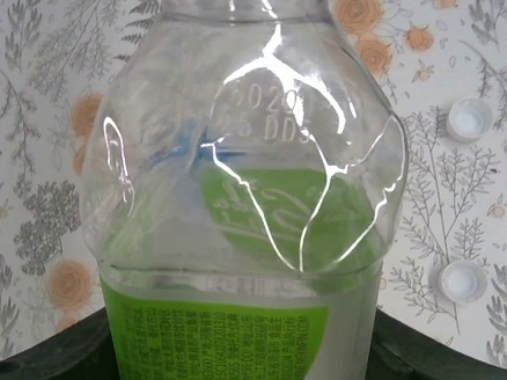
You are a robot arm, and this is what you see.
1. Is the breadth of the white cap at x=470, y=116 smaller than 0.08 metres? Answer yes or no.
Yes
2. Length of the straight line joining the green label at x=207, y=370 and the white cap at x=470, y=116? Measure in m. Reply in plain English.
Straight-line distance, the green label at x=207, y=370 to the white cap at x=470, y=116: 0.333 metres.
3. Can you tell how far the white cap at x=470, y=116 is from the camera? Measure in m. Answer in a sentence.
The white cap at x=470, y=116 sits 0.338 metres from the camera.
